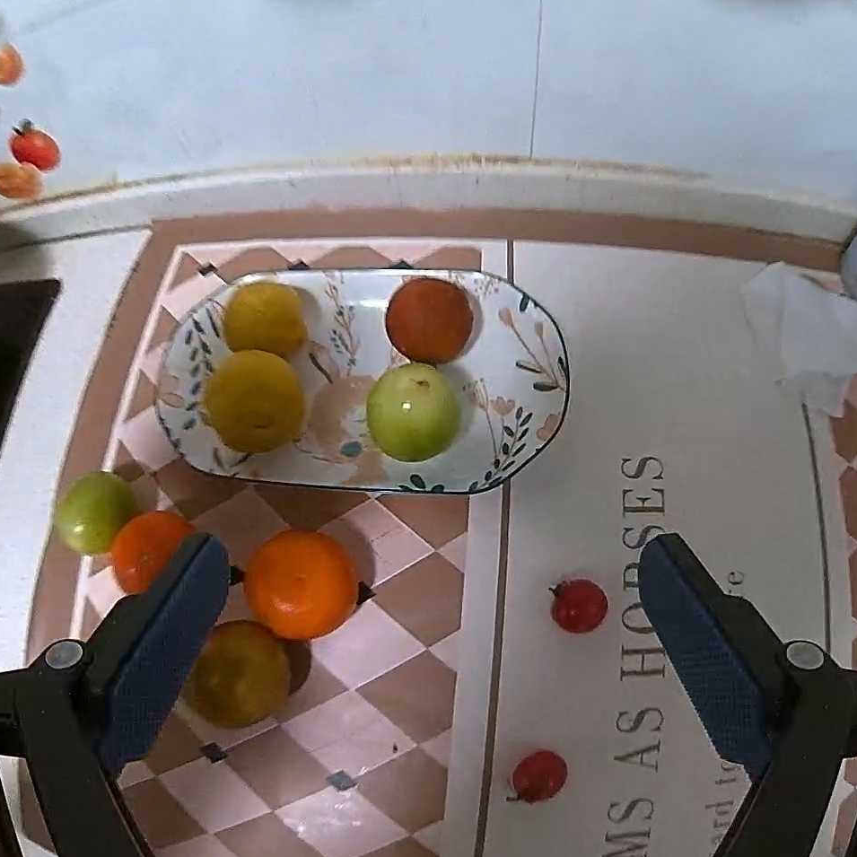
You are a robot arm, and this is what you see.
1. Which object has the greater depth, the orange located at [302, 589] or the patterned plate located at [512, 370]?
the patterned plate
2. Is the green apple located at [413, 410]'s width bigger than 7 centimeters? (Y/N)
N
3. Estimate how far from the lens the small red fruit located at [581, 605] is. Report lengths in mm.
about 278 millimeters
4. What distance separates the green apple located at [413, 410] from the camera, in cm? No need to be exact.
about 29 centimeters
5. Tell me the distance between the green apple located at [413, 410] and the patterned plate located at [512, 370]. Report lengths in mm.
about 93 millimeters
